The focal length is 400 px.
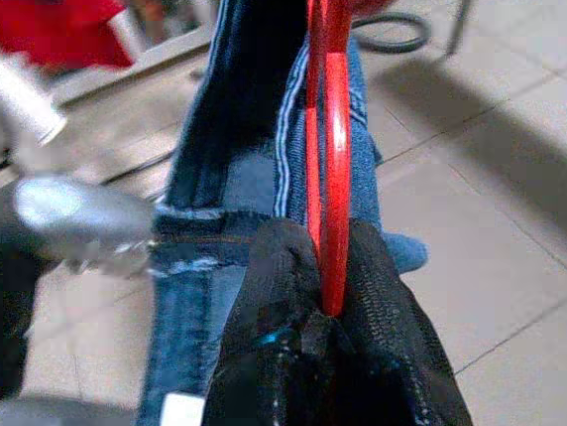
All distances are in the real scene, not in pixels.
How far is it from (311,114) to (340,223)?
6.3 centimetres

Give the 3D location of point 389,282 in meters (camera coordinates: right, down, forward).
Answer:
(0.017, 0.011, 0.066)

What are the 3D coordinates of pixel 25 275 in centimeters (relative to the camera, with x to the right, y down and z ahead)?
(-23.7, 5.7, 36.7)

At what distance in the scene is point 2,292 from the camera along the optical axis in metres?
0.34

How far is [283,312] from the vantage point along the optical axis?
0.06 meters

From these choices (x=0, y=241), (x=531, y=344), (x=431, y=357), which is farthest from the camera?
(x=531, y=344)

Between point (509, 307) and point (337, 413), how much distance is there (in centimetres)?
95.1

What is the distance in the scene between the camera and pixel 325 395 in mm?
60

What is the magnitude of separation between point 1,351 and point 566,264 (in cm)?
103.6

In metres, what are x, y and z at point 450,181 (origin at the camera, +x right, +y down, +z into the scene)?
(0.439, -0.084, 1.042)

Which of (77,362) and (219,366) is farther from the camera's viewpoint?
(77,362)

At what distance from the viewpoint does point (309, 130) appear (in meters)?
0.12

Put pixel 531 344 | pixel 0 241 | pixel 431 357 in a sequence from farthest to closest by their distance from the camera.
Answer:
pixel 531 344 > pixel 0 241 > pixel 431 357

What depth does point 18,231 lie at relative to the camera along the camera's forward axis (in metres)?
0.37

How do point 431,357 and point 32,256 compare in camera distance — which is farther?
point 32,256

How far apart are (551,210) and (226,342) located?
3.648ft

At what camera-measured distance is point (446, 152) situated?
3.598 feet

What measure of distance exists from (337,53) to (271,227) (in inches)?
1.55

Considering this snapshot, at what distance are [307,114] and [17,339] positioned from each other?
34.6 centimetres

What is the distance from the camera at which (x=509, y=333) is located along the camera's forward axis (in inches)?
32.95

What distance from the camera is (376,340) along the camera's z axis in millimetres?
57

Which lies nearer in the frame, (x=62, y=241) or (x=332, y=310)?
(x=332, y=310)

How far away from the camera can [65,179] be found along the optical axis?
1.343 ft
